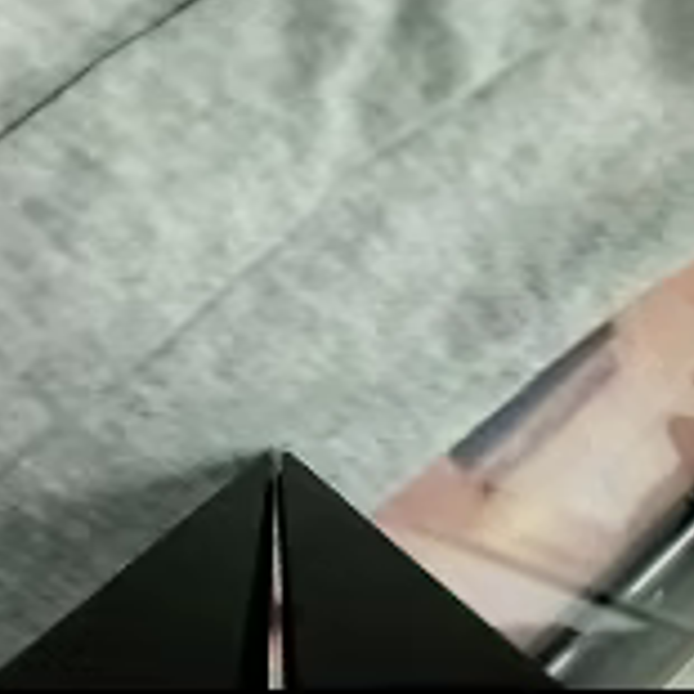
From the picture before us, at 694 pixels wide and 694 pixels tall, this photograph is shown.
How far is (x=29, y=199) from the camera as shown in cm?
15.0

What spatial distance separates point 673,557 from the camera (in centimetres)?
36.1

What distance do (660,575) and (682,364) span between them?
0.291ft

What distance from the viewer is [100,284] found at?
0.16 metres

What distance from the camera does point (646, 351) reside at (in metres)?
0.29

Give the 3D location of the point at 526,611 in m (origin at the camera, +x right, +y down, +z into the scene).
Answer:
(0.053, 0.078, 0.323)

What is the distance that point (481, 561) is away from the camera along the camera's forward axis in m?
0.29

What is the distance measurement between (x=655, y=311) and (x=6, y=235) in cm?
18.5

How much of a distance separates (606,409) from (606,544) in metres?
0.06

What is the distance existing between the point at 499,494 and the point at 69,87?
6.76 inches

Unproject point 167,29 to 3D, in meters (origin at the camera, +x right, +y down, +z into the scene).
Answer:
(-0.026, -0.046, 0.152)

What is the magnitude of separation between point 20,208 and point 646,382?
19.9cm

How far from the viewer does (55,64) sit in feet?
0.49

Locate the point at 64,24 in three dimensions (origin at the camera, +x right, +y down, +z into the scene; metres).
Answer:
(-0.039, -0.045, 0.147)

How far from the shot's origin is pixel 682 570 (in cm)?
36.4

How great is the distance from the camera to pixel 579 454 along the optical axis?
0.971 feet

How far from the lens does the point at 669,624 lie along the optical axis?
1.188 ft

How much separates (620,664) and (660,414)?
0.09 metres
